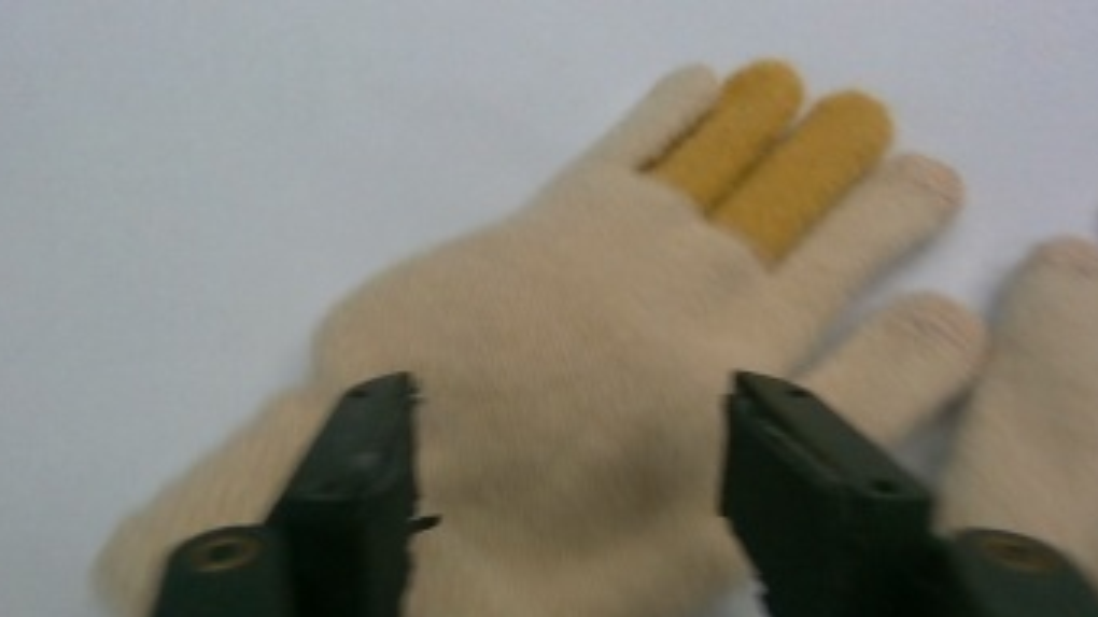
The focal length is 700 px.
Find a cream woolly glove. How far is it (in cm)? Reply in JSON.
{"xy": [573, 324], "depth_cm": 13.0}
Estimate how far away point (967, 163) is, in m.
0.177
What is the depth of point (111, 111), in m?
0.193
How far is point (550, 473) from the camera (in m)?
0.105
